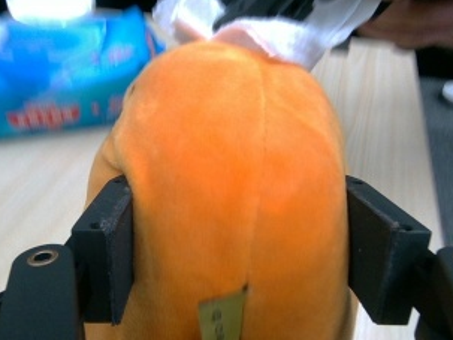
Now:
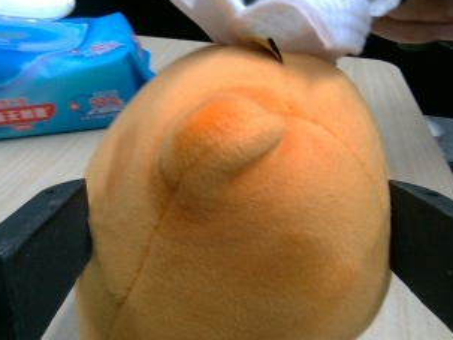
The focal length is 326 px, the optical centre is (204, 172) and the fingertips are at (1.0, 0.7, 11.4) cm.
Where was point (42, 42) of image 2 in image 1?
[67, 49]
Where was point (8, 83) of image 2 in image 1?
[39, 88]
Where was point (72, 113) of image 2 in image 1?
[93, 113]
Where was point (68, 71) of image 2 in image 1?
[89, 77]
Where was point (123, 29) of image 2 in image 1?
[137, 27]
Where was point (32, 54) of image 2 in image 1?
[58, 62]
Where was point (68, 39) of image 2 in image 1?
[89, 44]
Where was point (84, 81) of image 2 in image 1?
[103, 85]
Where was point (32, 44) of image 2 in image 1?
[58, 52]
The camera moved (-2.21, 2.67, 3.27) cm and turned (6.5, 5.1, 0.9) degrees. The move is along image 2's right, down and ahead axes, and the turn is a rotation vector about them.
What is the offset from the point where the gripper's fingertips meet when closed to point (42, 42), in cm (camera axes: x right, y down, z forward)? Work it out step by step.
Same point in image 1: (67, 49)
Lens distortion: small
Corrected for the turn = (67, 49) rotated by (-6.5, -5.1, -0.9) degrees = (35, 88)
Parallax in y = 88 - 42 = 46 px
Pixels from centre = 88 - 172 = -84 px
Depth = (focal length · move down - pixels from centre · move ahead) / parallax = (326 · 2.67 - (-84) · 3.27) / 46 = (870.42 - (-274.68)) / 46 = 1145.1 / 46 = 24.9 cm
Right of the camera ≈ -12.6 cm
Down from the camera ≈ -10.0 cm
From the fingertips = (right, down, depth) - fingertips = (-12.6, -10.0, 24.9) - (1.0, 0.7, 11.4) = (-13.6, -10.7, 13.5) cm
Would the fingertips close on that exact spot? no
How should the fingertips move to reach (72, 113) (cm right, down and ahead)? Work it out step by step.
Same point in image 1: (93, 113)
Lens distortion: small
Corrected for the turn = (93, 113) rotated by (-6.5, -5.1, -0.9) degrees = (61, 151)
Parallax in y = 151 - 113 = 38 px
Pixels from centre = 151 - 172 = -21 px
Depth = (focal length · move down - pixels from centre · move ahead) / parallax = (326 · 2.67 - (-21) · 3.27) / 38 = (870.42 - (-68.67)) / 38 = 939.09 / 38 = 24.7 cm
Right of the camera = (x - centre x) · depth / focal length = (72 - 204) · 24.7 / 326 = -10.0 cm
Down from the camera = (y - centre y) · depth / focal length = (113 - 172) · 24.7 / 326 = -4.5 cm
From the fingertips = (right, down, depth) - fingertips = (-10.0, -4.5, 24.7) - (1.0, 0.7, 11.4) = (-11.0, -5.2, 13.3) cm
Would the fingertips close on that exact spot? no
